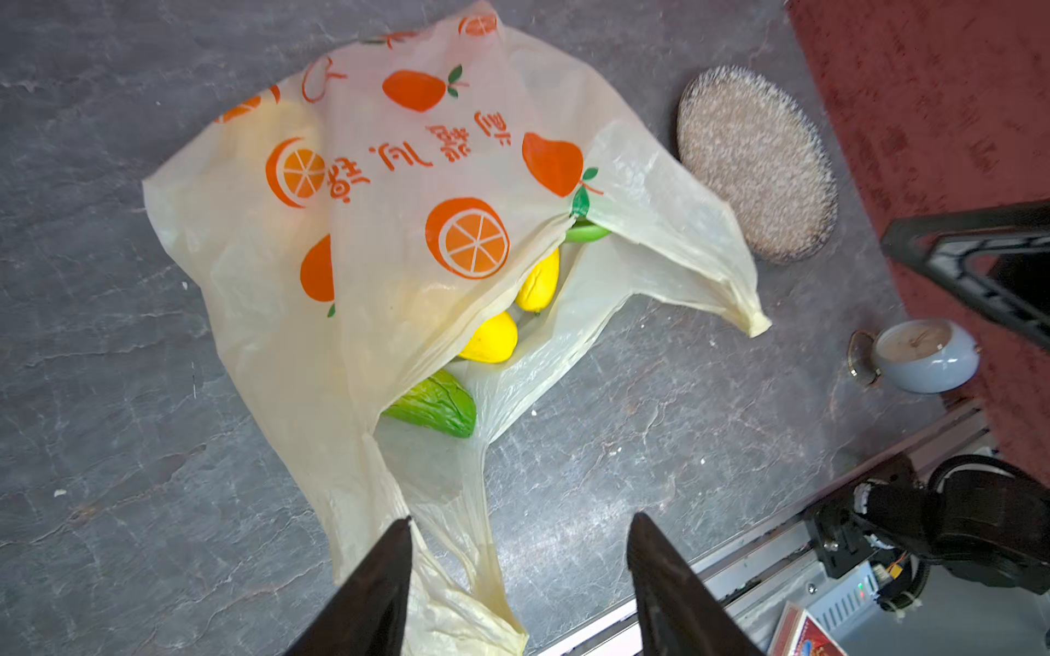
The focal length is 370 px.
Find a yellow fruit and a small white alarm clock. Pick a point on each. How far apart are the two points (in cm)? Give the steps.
Yellow fruit: pixel (490, 347), depth ~ 29.8 cm
Small white alarm clock: pixel (924, 353), depth ~ 43.4 cm
Gap in the image plane ~ 50.3 cm
Depth gap = 43.4 - 29.8 = 13.6 cm
Total distance = sqrt(gap in the image plane**2 + depth gap**2) = sqrt(50.3**2 + 13.6**2) = 52.1 cm
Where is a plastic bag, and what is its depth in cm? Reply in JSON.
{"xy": [428, 138], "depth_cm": 24.4}
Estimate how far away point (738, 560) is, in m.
0.380
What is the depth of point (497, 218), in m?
0.232
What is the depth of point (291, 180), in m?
0.232
